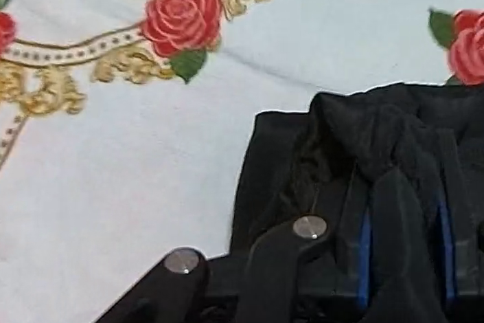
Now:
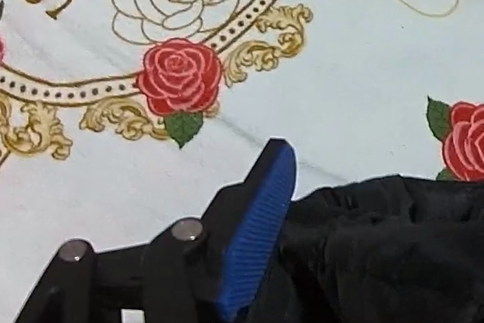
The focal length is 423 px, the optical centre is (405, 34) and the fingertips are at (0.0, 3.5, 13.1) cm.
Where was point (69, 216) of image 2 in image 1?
[87, 163]
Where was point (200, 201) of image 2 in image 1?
[212, 128]
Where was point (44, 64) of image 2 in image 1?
[54, 31]
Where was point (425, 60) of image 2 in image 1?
out of view
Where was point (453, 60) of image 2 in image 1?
out of view
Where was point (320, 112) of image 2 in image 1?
[322, 33]
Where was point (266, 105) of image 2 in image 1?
[267, 32]
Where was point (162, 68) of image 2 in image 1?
[164, 13]
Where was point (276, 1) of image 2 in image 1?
out of view
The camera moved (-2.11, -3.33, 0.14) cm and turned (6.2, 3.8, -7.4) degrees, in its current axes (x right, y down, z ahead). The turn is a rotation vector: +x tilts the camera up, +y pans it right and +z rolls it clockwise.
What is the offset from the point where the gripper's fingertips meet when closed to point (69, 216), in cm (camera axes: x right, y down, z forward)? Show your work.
Match in image 1: (87, 163)
Lens distortion: too large to triangulate
Estimated depth ≈ 17.2 cm
Right of the camera ≈ -19.7 cm
Down from the camera ≈ 10.7 cm
From the fingertips = (right, down, depth) - fingertips = (-19.7, 10.7, 17.2) - (0.0, 3.5, 13.1) = (-19.7, 7.2, 4.1) cm
Between the fingers? no
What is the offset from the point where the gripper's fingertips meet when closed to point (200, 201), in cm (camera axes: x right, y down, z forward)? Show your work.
Match in image 1: (212, 128)
Lens distortion: too large to triangulate
Estimated depth ≈ 22.1 cm
Right of the camera ≈ -12.4 cm
Down from the camera ≈ 10.1 cm
From the fingertips = (right, down, depth) - fingertips = (-12.4, 10.1, 22.1) - (0.0, 3.5, 13.1) = (-12.4, 6.6, 9.0) cm
Between the fingers? no
